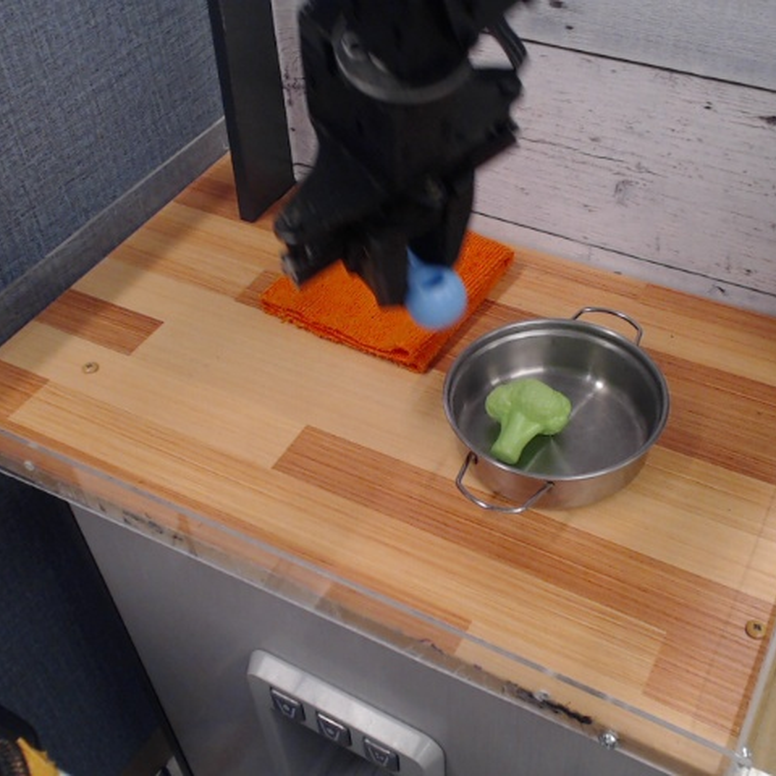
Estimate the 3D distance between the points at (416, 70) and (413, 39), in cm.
1.1
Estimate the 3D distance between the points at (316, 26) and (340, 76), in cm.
1.6
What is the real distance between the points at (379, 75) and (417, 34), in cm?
2.0
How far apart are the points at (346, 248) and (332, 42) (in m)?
0.071
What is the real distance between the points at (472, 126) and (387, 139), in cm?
4.4
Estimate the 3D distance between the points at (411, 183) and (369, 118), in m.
0.028
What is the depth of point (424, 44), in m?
0.269
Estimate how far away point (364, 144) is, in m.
0.313
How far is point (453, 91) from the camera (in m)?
0.301
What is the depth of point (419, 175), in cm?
32.0
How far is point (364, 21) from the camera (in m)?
0.273
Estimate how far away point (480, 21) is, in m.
0.269
